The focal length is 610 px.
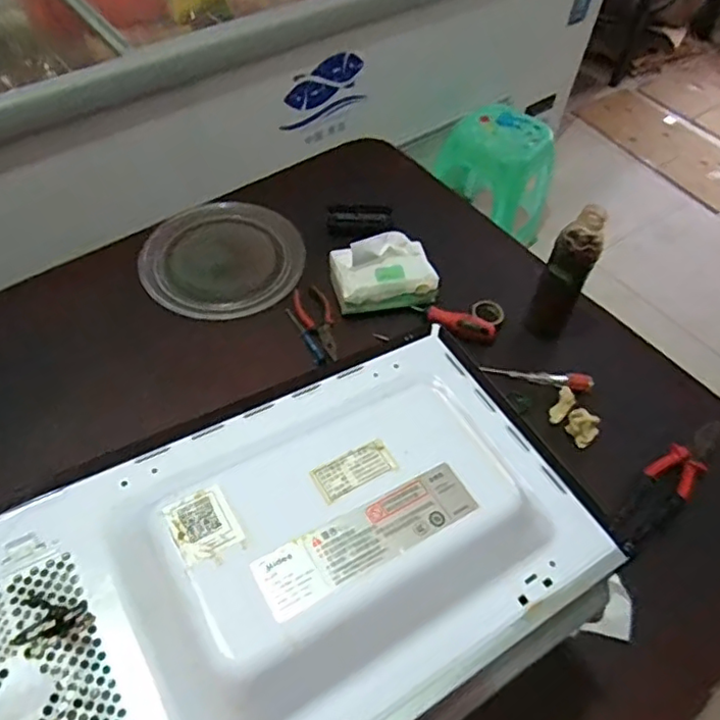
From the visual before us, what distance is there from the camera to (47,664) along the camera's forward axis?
33.1cm

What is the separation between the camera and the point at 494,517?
1.279ft

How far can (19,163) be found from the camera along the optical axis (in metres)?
1.374

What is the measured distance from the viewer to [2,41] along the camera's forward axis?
1.759m

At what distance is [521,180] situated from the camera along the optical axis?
68.63 inches

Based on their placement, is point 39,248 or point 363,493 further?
point 39,248

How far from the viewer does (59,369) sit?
0.904 metres

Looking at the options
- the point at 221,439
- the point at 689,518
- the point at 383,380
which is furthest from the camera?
the point at 689,518

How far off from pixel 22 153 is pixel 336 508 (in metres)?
1.361

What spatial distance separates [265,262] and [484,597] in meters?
0.717

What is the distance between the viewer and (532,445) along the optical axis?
1.517 ft

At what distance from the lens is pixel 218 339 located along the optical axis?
0.876m

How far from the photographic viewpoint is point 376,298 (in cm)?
86.9

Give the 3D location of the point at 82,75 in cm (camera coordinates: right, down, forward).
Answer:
(-62.8, -64.2, 137.7)

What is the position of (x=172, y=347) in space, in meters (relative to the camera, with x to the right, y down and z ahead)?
(-0.272, -0.019, 0.885)

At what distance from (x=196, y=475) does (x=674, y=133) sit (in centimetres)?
261.9

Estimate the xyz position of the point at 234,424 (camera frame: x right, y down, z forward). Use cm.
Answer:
(-9.0, 4.6, 43.6)

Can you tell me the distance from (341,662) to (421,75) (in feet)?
6.078

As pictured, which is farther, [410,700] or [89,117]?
[89,117]

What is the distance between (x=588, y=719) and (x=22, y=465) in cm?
70.9

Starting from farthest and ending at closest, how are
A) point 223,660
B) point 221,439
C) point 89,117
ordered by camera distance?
1. point 89,117
2. point 221,439
3. point 223,660

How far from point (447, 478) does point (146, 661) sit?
0.205 metres

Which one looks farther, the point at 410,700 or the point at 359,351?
the point at 359,351
